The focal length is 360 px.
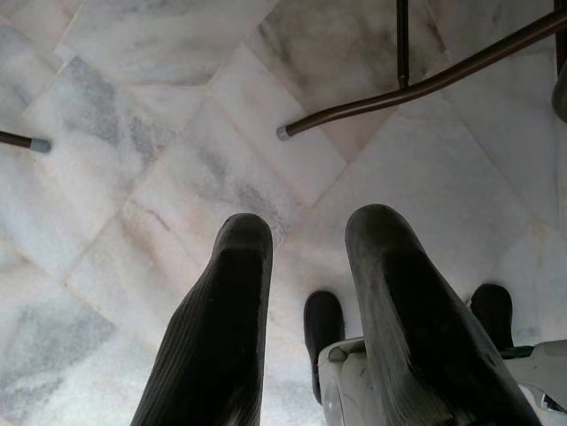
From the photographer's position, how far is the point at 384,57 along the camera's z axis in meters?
0.706

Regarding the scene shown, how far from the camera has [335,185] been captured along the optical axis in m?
0.683

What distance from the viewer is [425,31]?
0.708 meters

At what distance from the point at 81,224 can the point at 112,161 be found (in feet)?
0.444

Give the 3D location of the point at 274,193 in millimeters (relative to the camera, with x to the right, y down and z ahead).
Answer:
(-25, -37, 685)

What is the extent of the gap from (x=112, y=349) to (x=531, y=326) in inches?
30.34

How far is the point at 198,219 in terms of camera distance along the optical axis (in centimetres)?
68.3

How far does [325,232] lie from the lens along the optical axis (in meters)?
0.676

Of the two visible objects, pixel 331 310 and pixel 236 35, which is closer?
pixel 331 310

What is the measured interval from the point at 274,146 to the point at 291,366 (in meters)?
0.406

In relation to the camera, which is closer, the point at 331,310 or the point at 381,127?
the point at 331,310

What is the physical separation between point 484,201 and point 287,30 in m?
0.504

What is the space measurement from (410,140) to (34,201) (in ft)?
2.405

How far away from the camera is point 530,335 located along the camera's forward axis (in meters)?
0.658

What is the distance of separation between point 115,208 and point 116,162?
0.088m

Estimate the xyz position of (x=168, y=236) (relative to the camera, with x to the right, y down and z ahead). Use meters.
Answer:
(-0.224, 0.045, 0.681)

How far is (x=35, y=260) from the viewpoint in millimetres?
683

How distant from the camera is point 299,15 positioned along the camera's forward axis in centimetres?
71.8

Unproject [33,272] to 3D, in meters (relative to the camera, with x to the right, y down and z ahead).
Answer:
(-0.483, 0.114, 0.681)

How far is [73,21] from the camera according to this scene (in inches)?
28.75
